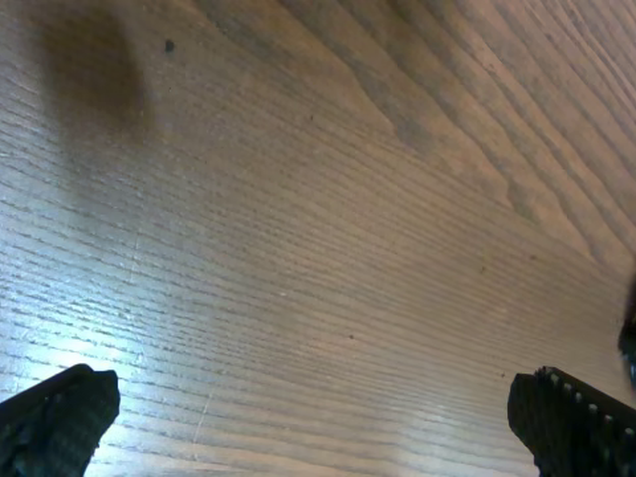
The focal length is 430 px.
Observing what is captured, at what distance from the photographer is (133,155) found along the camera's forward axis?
0.147m

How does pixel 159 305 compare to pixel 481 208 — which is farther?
pixel 481 208

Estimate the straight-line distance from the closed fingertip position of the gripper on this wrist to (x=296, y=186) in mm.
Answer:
99

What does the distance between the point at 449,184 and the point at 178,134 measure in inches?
5.03

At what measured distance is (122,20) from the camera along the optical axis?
5.23 inches

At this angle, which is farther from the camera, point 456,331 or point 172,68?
point 456,331

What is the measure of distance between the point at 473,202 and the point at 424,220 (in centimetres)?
3.0

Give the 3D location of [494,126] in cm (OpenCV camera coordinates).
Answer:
(8.6, -5.4, 20.9)

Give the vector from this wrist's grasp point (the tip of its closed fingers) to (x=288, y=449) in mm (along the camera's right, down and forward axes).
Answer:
(-14, 77, 131)

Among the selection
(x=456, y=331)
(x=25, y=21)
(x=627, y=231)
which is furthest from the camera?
(x=627, y=231)

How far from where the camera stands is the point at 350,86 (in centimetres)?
17.1

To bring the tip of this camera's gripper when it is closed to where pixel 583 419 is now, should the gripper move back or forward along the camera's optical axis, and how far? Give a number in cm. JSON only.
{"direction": "back", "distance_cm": 1.9}

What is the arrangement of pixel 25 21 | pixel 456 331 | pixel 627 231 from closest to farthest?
1. pixel 25 21
2. pixel 456 331
3. pixel 627 231

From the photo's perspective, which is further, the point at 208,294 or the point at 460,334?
the point at 460,334

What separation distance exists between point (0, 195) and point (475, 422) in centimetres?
29.2

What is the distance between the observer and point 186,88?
14.7 centimetres

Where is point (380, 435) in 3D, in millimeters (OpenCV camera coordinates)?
(37, 116, 253)

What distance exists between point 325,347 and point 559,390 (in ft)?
0.452

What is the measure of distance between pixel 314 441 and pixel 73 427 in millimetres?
172

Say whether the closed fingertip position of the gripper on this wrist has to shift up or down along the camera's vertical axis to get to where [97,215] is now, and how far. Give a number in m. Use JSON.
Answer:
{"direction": "up", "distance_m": 0.042}

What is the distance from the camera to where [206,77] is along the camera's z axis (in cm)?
14.8

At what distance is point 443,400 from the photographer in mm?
266

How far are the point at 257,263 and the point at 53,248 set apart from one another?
75 mm

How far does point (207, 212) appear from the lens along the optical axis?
0.165 meters

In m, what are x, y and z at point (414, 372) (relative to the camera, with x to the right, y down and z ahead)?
(0.055, 0.077, 0.246)

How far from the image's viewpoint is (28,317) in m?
0.151

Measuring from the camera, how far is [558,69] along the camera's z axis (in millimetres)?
213
